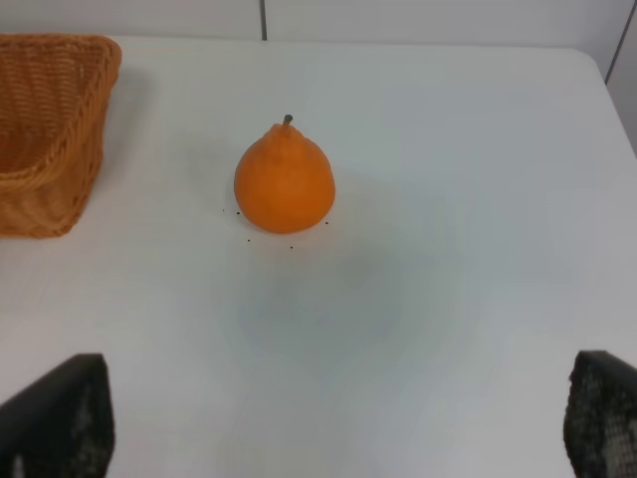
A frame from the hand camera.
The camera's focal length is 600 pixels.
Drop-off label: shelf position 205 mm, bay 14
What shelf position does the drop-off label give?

205 mm

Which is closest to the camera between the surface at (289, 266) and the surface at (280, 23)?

The surface at (289, 266).

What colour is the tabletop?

White

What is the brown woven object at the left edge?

A basket

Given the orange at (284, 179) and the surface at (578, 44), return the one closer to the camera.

The orange at (284, 179).

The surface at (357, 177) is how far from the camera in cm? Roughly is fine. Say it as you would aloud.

Fifty-four centimetres.

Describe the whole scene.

A round orange fruit with a short stem rests on a plain white surface. Part of a brown woven basket shows at the upper left, and dark gripper fingers poke in at the lower left and right edges.

